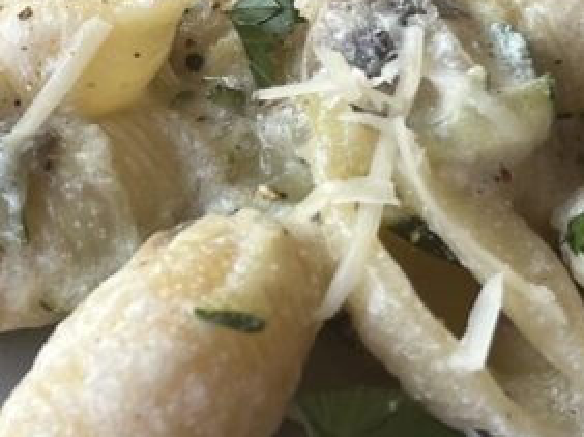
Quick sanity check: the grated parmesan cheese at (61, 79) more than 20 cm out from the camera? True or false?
True
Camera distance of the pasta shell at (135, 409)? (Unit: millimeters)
239 mm
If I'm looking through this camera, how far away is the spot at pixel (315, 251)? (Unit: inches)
9.9 in
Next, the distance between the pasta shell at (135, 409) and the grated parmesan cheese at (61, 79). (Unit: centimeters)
3.4 cm
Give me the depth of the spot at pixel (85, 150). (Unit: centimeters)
26.2 cm
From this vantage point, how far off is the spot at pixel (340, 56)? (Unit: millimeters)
256 mm
